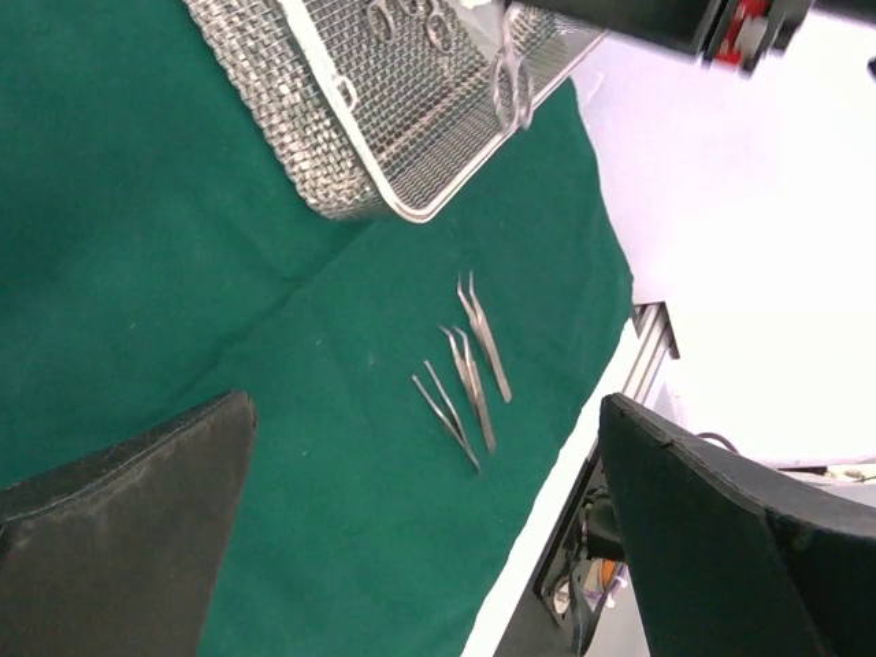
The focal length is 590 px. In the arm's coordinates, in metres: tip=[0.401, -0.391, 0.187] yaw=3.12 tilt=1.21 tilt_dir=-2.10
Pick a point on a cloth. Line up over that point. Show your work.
Cloth: pixel (111, 274)
Where the gripper would land: (130, 389)
Gap right in the image ≈ -0.010 m
Gap up in the image ≈ 0.049 m
Image right, in the arm's axes = (cos(yaw), sin(yaw)) = (cos(3.12), sin(3.12)) = (-1.000, 0.022)
Image up, in the arm's axes = (-sin(yaw), cos(yaw)) = (-0.022, -1.000)
Move = gap right × image right + gap up × image up = -0.010 × (-1.000, 0.022) + 0.049 × (-0.022, -1.000) = (0.009, -0.049) m
Goal = tip + move = (0.401, -0.391) + (0.009, -0.049) = (0.410, -0.440) m
Distance to move = √(0.009² + (-0.049)²) = 0.050 m
Lined up already (within 0.02 m)? 0.050 ≥ 0.02, so no
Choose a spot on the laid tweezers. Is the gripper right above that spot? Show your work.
Laid tweezers: pixel (466, 362)
Where the gripper would land: (130, 389)
Gap right in the image ≈ 0.236 m
Gap up in the image ≈ 0.018 m
Image right, in the arm's axes = (cos(yaw), sin(yaw)) = (cos(3.12), sin(3.12)) = (-1.000, 0.022)
Image up, in the arm's axes = (-sin(yaw), cos(yaw)) = (-0.022, -1.000)
Move = gap right × image right + gap up × image up = 0.236 × (-1.000, 0.022) + 0.018 × (-0.022, -1.000) = (-0.236, -0.013) m
Goal = tip + move = (0.401, -0.391) + (-0.236, -0.013) = (0.165, -0.404) m
Distance to move = √((-0.236)² + (-0.013)²) = 0.236 m
Lined up (within 0.02 m)? 0.236 ≥ 0.02, so no
